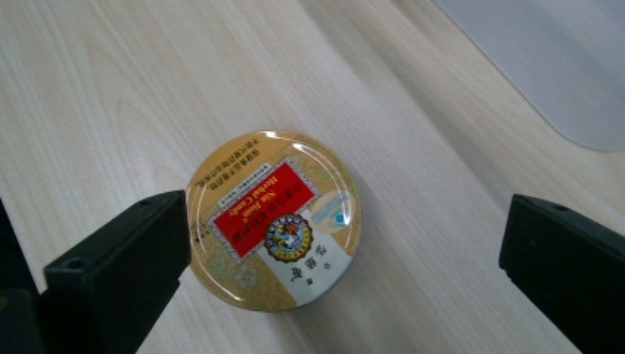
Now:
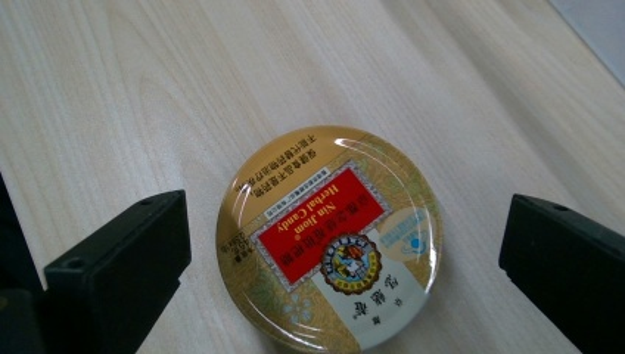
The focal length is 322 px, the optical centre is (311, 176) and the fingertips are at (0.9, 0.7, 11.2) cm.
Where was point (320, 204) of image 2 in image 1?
[263, 192]
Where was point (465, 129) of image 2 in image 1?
[389, 128]
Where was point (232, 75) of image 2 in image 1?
[194, 95]
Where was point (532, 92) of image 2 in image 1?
[444, 95]
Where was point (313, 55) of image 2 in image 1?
[263, 74]
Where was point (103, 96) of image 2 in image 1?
[85, 117]
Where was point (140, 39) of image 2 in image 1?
[116, 68]
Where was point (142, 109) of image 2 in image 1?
[119, 127]
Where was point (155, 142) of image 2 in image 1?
[130, 153]
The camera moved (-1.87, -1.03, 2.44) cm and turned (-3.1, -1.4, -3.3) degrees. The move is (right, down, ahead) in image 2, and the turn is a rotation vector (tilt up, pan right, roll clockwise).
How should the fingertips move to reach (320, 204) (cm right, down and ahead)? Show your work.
Same point in image 1: (263, 192)
Lens distortion: small
With the camera's turn undone = (263, 192) rotated by (3.1, 1.4, 3.3) degrees = (271, 172)
Parallax in x = 271 - 320 = -49 px
Pixels from centre = 271 - 311 = -40 px
Depth = (focal length * move right - pixels from centre * move ahead) / parallax = (322 * (-1.87) - (-40) * 2.44) / (-49) = (-602.14 - (-97.6)) / (-49) = -504.54 / (-49) = 10.3 cm
Right of the camera = (x - centre x) * depth / focal length = (320 - 311) * 10.3 / 322 = 0.3 cm
Down from the camera = (y - centre y) * depth / focal length = (204 - 176) * 10.3 / 322 = 0.9 cm
Offset = (right, down, depth) - fingertips = (0.3, 0.9, 10.3) - (0.9, 0.7, 11.2) = (-0.6, 0.2, -0.9) cm
Between the fingers? yes
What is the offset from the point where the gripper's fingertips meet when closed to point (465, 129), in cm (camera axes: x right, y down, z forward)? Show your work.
Same point in image 1: (389, 128)
Lens distortion: small
With the camera's turn undone = (389, 128) rotated by (3.1, 1.4, 3.3) degrees = (401, 115)
Parallax in x = 401 - 465 = -64 px
Pixels from centre = 401 - 311 = 90 px
Depth = (focal length * move right - pixels from centre * move ahead) / parallax = (322 * (-1.87) - 90 * 2.44) / (-64) = (-602.14 - 219.6) / (-64) = -821.74 / (-64) = 12.8 cm
Right of the camera = (x - centre x) * depth / focal length = (465 - 311) * 12.8 / 322 = 6.1 cm
Down from the camera = (y - centre y) * depth / focal length = (129 - 176) * 12.8 / 322 = -1.9 cm
Offset = (right, down, depth) - fingertips = (6.1, -1.9, 12.8) - (0.9, 0.7, 11.2) = (5.2, -2.6, 1.6) cm
Between the fingers? no
